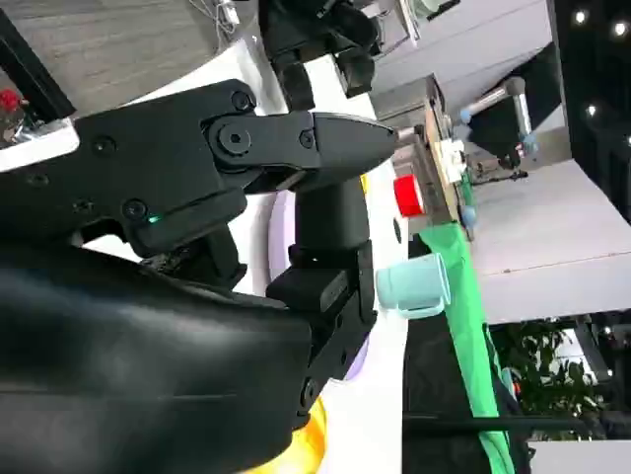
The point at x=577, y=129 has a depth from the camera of 371 cm.
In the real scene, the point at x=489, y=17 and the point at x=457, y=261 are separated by 224 cm, point to point.
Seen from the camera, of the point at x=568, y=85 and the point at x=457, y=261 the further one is the point at x=568, y=85.
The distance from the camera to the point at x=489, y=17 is 253 cm.
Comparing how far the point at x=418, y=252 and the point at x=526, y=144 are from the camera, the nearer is the point at x=418, y=252.
